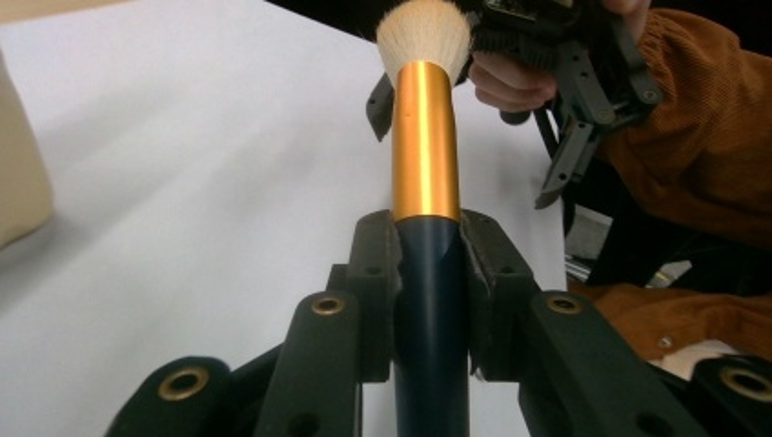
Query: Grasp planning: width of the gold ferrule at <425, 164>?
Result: 14 millimetres.
